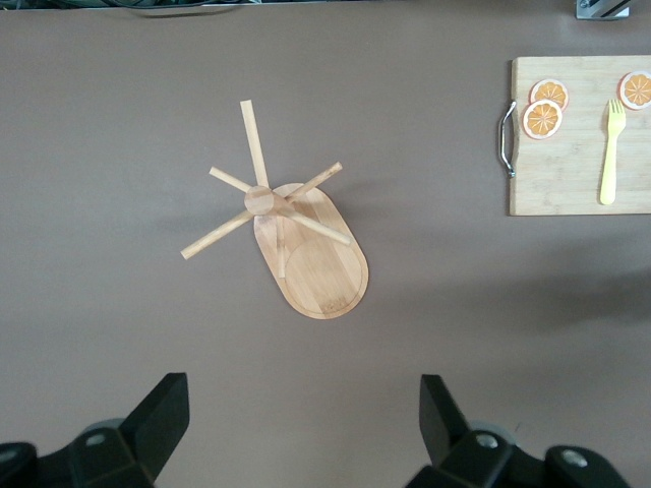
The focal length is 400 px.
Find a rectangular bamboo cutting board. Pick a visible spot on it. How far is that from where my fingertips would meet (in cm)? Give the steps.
Where the fingertips would meet: pixel (303, 397), depth ~ 16.4 cm
Rectangular bamboo cutting board: pixel (556, 182), depth ~ 60.4 cm
Forward = object depth - fingertip depth = 60.4 - 16.4 = 44.0 cm
Right of the fingertips ~ 36.2 cm
Down from the fingertips ~ -16.4 cm
Total distance = sqrt(forward**2 + right**2 + down**2) = sqrt(44.0**2 + 36.2**2 + (-16.4)**2) = 59.3 cm
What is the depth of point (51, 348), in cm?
61.8
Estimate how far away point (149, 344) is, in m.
0.62
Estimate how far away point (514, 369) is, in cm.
64.2
